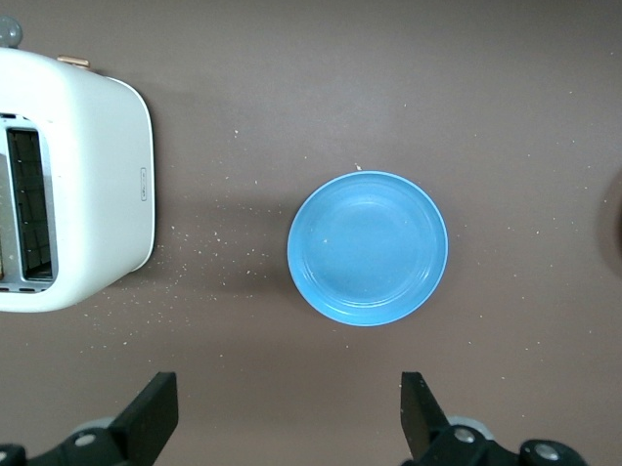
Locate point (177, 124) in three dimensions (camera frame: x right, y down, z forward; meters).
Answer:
(-0.161, -0.131, 0.458)

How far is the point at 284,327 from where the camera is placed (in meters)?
0.52

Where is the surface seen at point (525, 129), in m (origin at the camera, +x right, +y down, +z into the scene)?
(0.266, -0.129, 0.465)

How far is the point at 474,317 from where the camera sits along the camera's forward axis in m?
0.52

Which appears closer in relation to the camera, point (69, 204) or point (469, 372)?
point (69, 204)

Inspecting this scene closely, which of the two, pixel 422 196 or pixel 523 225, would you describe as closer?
pixel 422 196

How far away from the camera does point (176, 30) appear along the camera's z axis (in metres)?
0.44

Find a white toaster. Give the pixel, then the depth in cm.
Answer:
(91, 189), 32.8 cm

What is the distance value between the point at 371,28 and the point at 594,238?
39.6 centimetres

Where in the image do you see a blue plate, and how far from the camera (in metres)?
[367, 247], 0.486 metres

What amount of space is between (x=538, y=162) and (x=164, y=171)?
46.8cm

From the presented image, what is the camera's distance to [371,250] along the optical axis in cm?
48.6

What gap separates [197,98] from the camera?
1.485 ft

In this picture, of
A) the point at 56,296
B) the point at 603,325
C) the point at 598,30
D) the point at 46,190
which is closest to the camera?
the point at 46,190

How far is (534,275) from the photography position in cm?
50.5

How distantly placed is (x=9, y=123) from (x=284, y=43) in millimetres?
284

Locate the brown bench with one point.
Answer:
[388, 76]

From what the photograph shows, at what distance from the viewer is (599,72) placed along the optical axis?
0.45m

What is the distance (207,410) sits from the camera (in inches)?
21.32

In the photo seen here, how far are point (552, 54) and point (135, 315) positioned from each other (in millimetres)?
619
